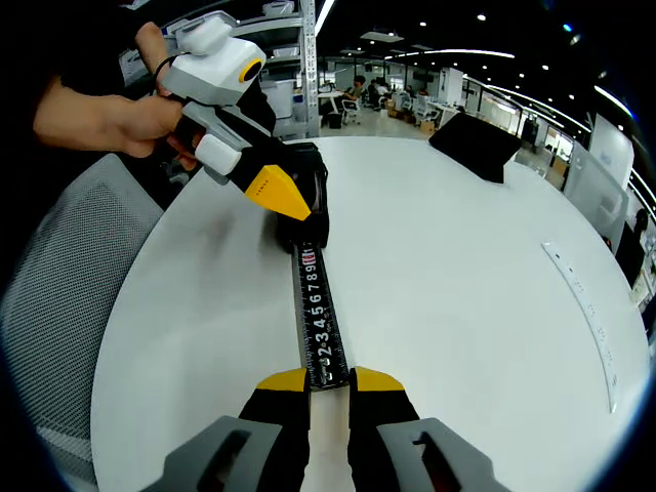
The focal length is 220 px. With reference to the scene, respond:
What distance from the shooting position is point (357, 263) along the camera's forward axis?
185mm

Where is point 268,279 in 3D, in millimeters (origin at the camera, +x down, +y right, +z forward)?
(15, -53, 177)

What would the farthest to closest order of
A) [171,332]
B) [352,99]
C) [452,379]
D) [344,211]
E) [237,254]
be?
[352,99]
[344,211]
[237,254]
[171,332]
[452,379]

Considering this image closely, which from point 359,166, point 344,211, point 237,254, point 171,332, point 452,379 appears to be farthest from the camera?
point 359,166

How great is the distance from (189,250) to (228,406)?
0.168 metres

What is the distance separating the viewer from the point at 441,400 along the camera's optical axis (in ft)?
0.342

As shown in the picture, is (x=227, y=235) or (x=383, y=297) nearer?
(x=383, y=297)

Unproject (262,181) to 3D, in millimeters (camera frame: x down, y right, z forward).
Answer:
(-55, -46, 136)

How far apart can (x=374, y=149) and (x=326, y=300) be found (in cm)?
37.6

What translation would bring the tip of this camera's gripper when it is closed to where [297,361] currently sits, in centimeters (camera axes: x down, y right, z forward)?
(0.3, -2.5, 0.4)

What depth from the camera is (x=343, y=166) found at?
0.336m

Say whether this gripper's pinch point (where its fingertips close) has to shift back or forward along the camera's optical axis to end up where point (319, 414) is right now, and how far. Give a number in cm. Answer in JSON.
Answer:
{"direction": "back", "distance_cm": 2.1}

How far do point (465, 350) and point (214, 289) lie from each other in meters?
0.206

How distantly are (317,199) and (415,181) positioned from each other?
19.6 centimetres

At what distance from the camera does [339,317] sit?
15.1 cm

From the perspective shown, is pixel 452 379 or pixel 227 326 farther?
pixel 227 326

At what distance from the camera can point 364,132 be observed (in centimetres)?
296.7

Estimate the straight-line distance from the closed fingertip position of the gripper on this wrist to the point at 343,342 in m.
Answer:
0.015

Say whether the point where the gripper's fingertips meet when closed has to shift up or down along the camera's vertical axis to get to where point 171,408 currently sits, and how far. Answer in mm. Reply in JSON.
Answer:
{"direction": "down", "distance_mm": 41}

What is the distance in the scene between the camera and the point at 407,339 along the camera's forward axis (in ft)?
0.447

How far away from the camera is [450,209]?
0.247m

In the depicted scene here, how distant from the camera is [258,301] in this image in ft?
0.530

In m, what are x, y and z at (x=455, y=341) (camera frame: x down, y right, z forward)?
(0.058, 0.090, 0.131)

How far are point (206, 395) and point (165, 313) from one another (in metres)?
0.087

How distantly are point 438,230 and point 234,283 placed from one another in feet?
0.697

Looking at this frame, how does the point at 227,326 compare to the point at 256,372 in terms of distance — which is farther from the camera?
the point at 227,326

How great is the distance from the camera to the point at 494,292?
15.8 centimetres
